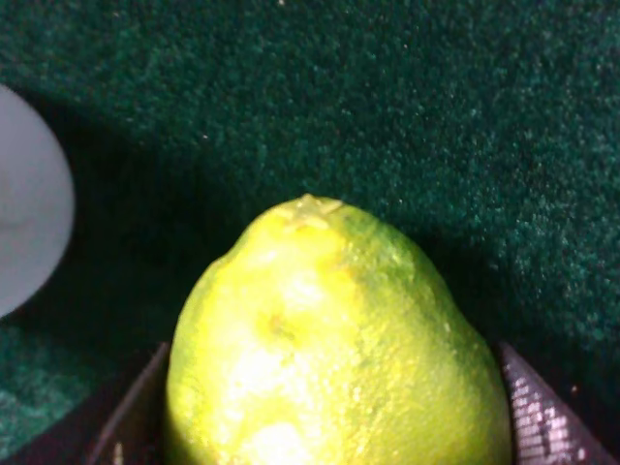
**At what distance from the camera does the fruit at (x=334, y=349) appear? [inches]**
Its depth is about 3.3 in.

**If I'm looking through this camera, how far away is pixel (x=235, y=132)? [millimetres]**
158 mm.

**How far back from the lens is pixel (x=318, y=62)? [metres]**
Around 0.154 m.

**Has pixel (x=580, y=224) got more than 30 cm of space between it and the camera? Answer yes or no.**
no

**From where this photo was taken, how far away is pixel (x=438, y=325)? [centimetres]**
Its depth is about 9.2 cm.

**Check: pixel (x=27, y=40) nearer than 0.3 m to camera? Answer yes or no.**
yes

